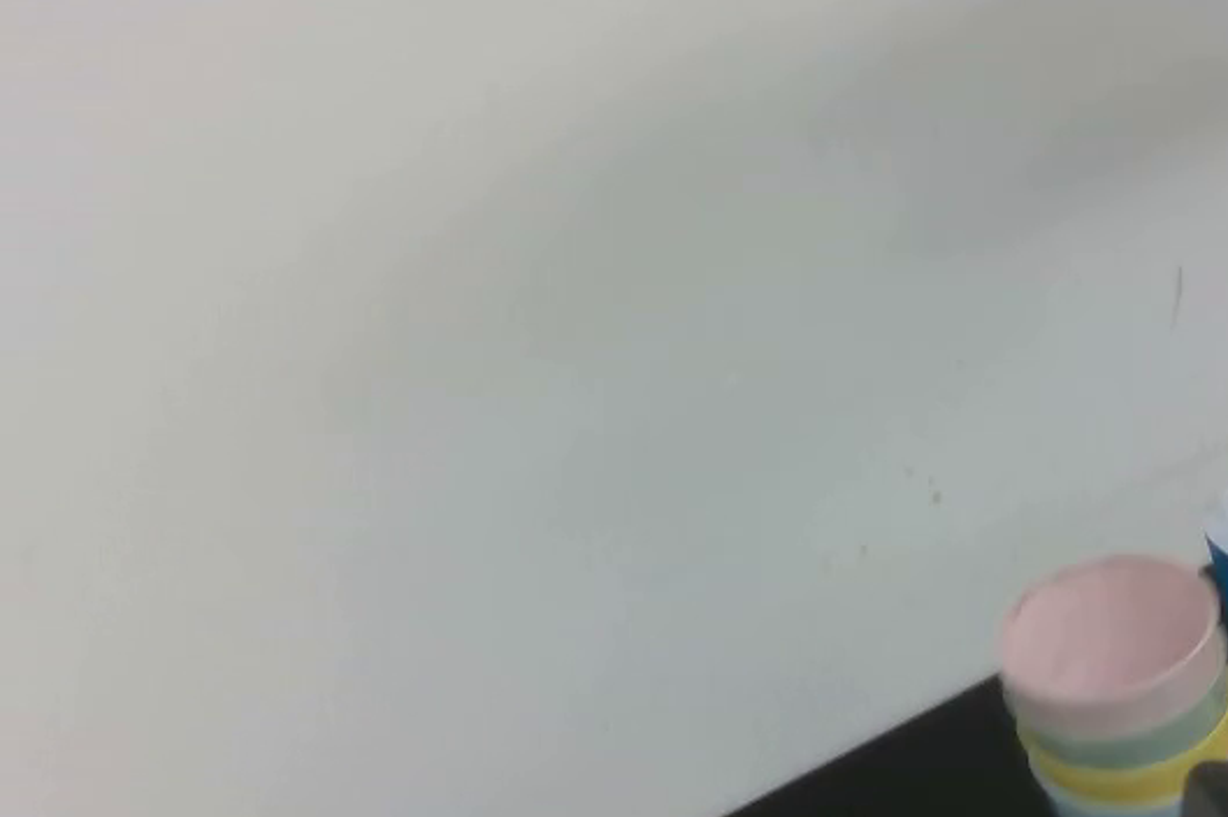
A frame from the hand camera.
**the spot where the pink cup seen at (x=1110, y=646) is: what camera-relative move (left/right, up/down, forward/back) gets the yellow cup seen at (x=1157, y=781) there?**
Left 0.011 m, then up 0.045 m, then forward 0.020 m

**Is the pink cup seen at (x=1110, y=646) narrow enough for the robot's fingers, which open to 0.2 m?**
Yes

